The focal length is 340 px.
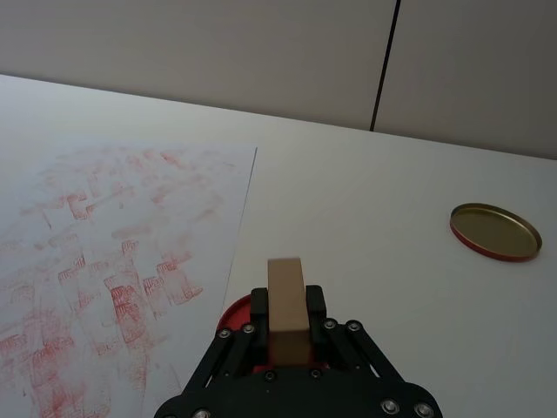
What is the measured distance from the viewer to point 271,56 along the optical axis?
0.422 metres

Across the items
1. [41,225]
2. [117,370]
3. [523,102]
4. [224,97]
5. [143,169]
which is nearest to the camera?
[117,370]

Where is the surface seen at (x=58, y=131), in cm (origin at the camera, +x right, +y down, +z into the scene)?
(-24.9, -8.8, 38.1)

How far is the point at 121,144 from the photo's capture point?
36.5cm

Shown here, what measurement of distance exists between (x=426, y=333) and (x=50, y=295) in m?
0.230

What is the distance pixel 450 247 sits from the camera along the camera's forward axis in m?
0.266

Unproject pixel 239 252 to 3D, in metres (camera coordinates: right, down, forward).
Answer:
(-0.029, 0.031, 0.249)

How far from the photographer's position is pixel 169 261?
0.778 feet

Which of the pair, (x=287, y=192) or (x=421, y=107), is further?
(x=421, y=107)

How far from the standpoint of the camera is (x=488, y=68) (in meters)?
0.380

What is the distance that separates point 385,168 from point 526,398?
0.228 m

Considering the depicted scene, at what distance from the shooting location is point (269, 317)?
149mm

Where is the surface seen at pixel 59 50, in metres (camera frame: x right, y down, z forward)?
(-0.313, -0.225, 0.479)

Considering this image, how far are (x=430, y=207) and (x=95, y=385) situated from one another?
279 millimetres

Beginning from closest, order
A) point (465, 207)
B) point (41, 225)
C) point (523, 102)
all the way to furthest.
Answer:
point (41, 225)
point (465, 207)
point (523, 102)

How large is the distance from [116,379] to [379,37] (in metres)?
0.402

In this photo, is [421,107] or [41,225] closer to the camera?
[41,225]

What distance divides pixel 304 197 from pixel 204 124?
18.5 centimetres

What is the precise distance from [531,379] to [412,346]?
63 millimetres

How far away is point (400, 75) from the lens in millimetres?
406

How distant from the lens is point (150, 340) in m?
0.189

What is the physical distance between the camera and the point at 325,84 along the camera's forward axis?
430 mm

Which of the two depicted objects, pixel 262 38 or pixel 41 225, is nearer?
pixel 41 225
